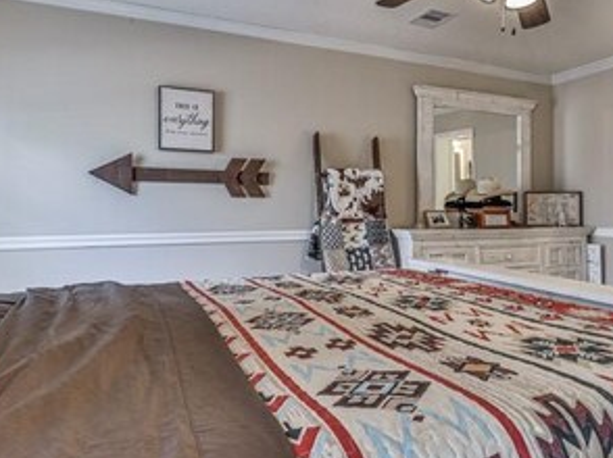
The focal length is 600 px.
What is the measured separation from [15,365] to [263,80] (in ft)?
10.1

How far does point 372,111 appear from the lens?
445 centimetres

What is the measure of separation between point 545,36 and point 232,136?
2.24 meters

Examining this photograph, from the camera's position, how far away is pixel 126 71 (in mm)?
3889

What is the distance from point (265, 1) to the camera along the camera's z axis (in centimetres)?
354

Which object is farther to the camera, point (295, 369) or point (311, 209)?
point (311, 209)

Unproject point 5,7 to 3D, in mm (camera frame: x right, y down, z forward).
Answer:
(-1611, -1251, 3667)

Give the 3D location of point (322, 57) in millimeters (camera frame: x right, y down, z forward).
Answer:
(125, -1234, 4282)

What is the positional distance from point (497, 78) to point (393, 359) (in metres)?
4.11

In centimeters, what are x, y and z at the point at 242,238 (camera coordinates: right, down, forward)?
(-37, 4, 419)

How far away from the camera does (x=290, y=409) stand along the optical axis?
1.02 meters

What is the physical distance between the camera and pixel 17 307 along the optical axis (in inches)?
82.3

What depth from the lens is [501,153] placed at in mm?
4852

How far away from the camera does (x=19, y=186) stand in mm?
3777

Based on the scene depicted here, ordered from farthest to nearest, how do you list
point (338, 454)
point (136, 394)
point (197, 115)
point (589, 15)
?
1. point (197, 115)
2. point (589, 15)
3. point (136, 394)
4. point (338, 454)

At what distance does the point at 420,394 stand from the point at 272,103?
11.1ft

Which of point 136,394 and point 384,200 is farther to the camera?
point 384,200

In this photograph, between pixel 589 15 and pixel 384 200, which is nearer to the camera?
pixel 589 15

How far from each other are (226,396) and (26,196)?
3046 millimetres

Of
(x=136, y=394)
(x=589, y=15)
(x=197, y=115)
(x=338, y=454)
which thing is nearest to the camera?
(x=338, y=454)

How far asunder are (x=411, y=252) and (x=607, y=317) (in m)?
2.64

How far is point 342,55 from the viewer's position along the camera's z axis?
4.33m

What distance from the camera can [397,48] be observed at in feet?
14.4
